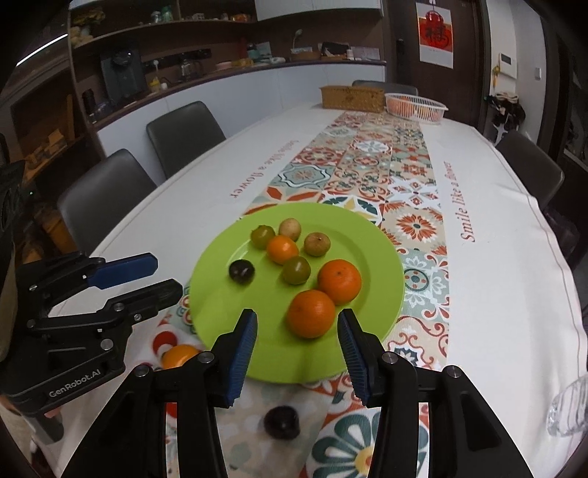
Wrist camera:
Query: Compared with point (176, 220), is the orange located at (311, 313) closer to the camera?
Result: yep
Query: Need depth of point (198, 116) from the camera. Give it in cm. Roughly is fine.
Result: 89 cm
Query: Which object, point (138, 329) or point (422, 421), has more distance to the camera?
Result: point (138, 329)
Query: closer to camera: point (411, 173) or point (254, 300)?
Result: point (254, 300)
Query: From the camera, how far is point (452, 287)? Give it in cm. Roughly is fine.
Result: 20 cm
